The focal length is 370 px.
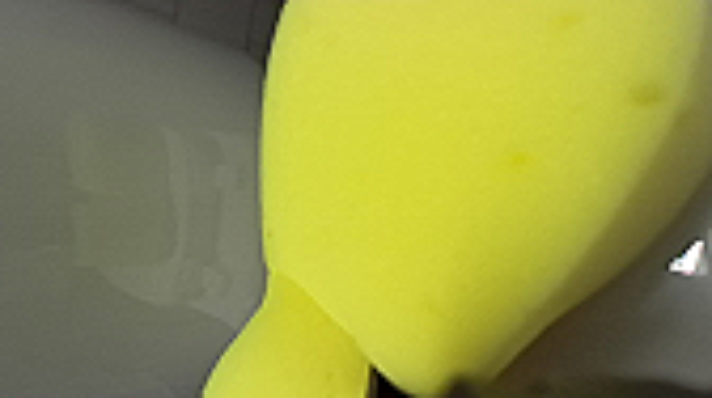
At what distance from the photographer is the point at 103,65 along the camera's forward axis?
24.9 cm

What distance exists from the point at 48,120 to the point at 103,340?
16.1 cm

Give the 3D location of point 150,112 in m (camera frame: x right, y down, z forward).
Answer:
(-0.143, -0.066, 0.269)

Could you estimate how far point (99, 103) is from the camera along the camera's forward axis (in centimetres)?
25.0

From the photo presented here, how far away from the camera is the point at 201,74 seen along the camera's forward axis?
28.7 centimetres

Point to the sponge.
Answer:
(468,179)

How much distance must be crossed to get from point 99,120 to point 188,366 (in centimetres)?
20.3

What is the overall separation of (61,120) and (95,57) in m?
0.05

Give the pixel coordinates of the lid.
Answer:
(129, 213)

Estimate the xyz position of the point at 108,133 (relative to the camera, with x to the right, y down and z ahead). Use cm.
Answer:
(-16.5, -4.8, 25.5)

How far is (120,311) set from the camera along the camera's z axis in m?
0.28

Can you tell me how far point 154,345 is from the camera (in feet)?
0.97

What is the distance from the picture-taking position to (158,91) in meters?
0.27

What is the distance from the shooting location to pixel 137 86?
0.859ft

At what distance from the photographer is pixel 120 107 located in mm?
258
